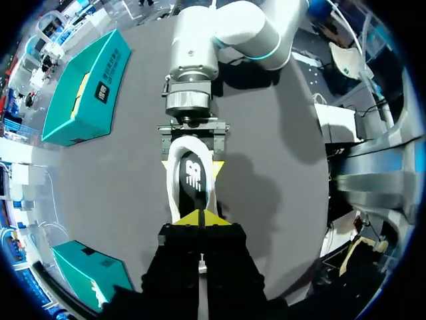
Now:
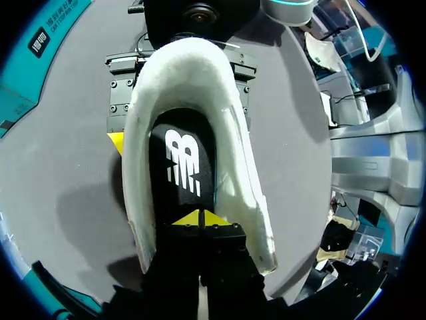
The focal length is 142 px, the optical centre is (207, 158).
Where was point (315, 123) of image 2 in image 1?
[307, 148]
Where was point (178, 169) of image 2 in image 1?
[191, 178]
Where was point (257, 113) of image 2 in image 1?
[246, 147]
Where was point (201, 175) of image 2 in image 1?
[201, 181]
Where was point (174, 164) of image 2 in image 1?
[189, 175]
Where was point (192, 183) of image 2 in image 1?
[197, 185]
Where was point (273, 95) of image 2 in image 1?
[262, 132]
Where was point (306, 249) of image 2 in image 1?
[298, 257]
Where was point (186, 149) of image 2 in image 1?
[195, 169]
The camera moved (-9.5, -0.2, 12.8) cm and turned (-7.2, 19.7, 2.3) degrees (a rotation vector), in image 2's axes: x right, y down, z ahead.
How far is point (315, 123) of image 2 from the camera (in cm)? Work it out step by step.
In image 1: (307, 148)
Lens distortion: too large to triangulate
Estimated depth ≈ 23.3 cm
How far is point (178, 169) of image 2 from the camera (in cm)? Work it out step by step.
In image 1: (191, 178)
Lens distortion: small
Corrected for the turn = (191, 178) rotated by (7.2, -19.7, -2.3) degrees = (138, 163)
Disparity in x = 138 - 178 = -40 px
Pixels from centre = 138 - 207 = -69 px
Depth = (focal length * move right - pixels from centre * move ahead) / disparity = (142 * (-9.5) - (-69) * 12.8) / (-40) = (-1349 - (-883.2)) / (-40) = -465.8 / (-40) = 11.6 cm
